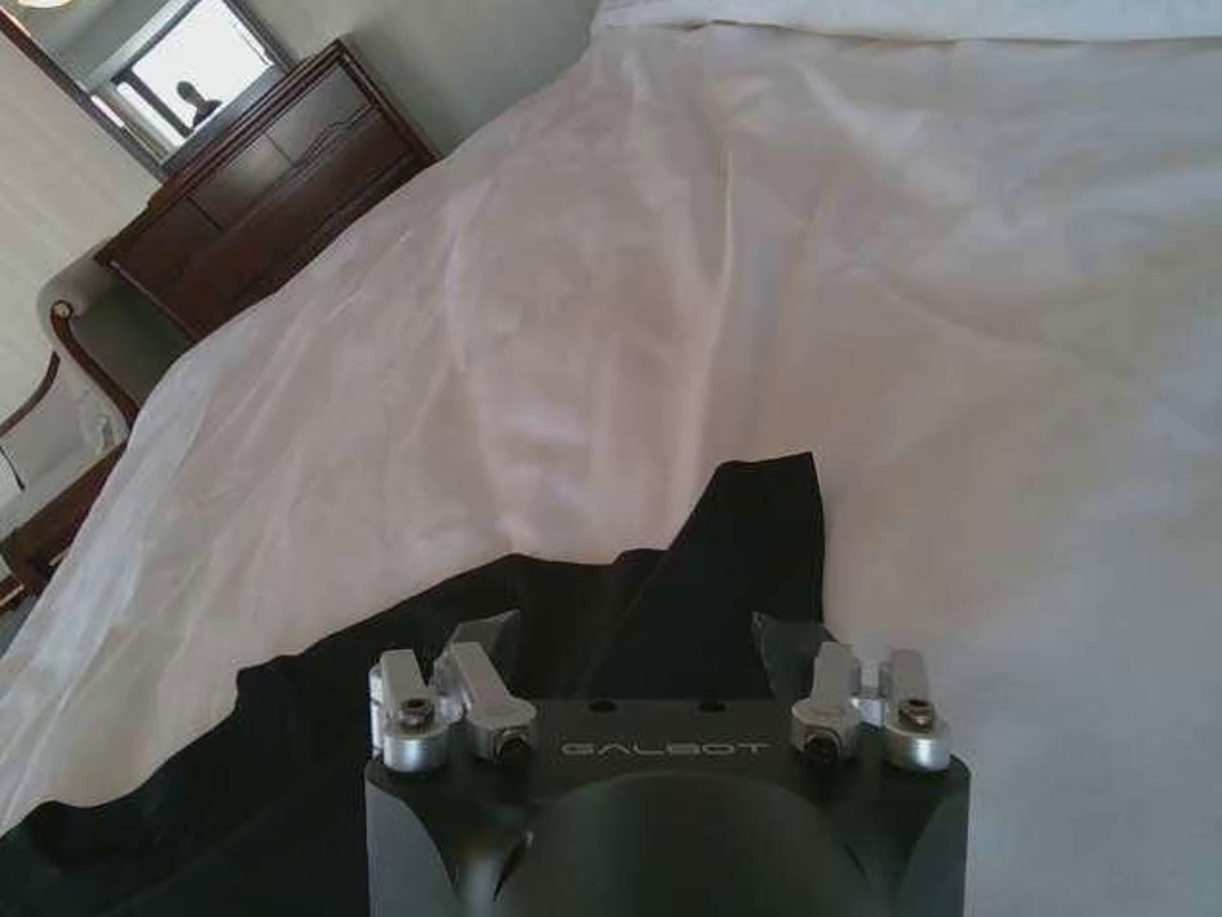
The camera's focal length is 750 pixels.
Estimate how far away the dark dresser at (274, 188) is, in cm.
272.5
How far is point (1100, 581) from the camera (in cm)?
20.2
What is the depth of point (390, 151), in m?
2.65
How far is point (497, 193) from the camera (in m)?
0.81
